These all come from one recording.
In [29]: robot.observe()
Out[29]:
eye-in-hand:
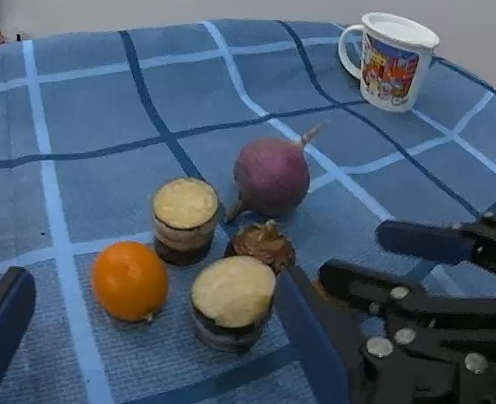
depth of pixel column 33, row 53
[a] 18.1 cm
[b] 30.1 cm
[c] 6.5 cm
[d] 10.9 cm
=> [b] 30.1 cm
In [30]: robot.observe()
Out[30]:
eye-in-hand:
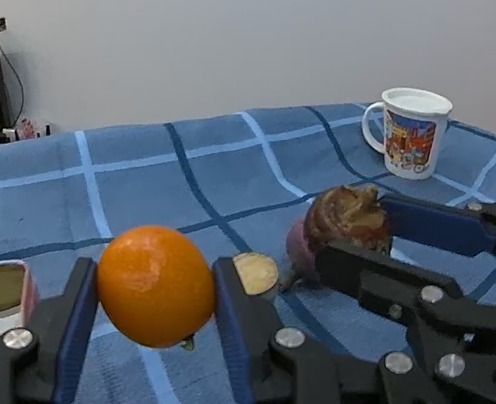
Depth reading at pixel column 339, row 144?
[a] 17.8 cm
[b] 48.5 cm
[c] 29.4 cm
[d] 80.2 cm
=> [b] 48.5 cm
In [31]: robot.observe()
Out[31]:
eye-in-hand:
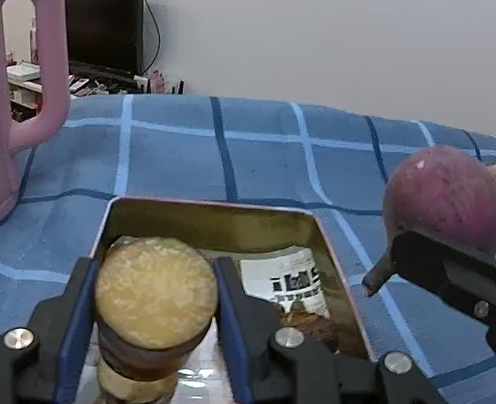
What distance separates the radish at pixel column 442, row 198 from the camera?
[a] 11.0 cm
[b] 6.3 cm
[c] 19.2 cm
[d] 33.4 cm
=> [a] 11.0 cm
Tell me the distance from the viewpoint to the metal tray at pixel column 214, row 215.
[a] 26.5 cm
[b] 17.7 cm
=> [a] 26.5 cm
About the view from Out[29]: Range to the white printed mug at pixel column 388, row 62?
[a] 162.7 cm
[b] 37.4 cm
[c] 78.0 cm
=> [b] 37.4 cm
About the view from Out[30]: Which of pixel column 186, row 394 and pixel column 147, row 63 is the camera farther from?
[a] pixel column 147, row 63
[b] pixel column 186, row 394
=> [a] pixel column 147, row 63
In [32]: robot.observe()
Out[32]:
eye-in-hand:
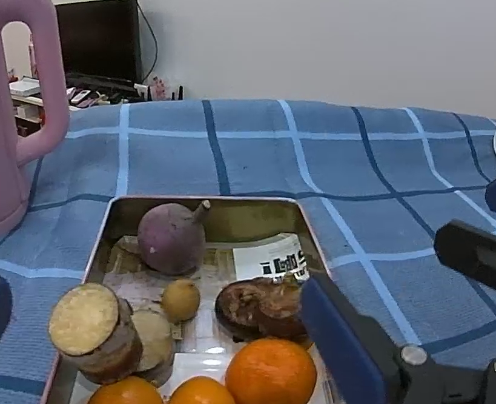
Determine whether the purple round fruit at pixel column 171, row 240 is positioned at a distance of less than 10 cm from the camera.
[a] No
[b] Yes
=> [a] No
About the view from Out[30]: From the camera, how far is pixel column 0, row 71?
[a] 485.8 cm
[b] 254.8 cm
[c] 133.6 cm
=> [c] 133.6 cm
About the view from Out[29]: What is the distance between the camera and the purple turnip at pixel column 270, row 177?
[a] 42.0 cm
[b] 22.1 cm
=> [b] 22.1 cm
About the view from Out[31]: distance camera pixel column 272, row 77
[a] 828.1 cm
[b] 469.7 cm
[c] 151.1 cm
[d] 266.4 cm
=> [c] 151.1 cm
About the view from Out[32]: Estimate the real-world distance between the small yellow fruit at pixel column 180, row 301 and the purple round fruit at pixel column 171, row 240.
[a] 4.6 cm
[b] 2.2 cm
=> [a] 4.6 cm
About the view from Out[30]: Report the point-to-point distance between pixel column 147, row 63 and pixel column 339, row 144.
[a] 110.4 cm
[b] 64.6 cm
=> [a] 110.4 cm
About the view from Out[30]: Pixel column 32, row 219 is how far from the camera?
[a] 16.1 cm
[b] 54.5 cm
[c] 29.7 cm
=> [c] 29.7 cm
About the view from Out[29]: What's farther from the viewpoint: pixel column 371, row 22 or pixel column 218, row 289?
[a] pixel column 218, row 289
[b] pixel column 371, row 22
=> [b] pixel column 371, row 22
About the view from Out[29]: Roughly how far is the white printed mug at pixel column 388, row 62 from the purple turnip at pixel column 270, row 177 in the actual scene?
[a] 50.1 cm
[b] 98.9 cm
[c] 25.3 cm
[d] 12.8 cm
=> [c] 25.3 cm
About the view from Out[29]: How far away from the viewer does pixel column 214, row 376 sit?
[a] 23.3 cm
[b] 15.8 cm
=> [b] 15.8 cm
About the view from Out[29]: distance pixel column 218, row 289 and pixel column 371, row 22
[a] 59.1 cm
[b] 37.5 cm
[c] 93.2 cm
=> [b] 37.5 cm
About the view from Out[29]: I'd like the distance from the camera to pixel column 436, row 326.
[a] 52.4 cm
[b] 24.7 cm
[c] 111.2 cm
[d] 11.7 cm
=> [d] 11.7 cm
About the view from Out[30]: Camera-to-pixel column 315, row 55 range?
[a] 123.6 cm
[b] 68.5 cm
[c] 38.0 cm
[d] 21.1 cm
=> [a] 123.6 cm
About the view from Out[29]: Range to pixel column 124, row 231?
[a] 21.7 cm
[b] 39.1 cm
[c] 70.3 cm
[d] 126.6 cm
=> [a] 21.7 cm
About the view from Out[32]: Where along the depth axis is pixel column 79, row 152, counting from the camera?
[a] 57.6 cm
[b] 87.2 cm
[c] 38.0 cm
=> [c] 38.0 cm
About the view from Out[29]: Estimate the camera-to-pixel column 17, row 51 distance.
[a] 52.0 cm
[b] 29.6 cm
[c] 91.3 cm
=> [b] 29.6 cm
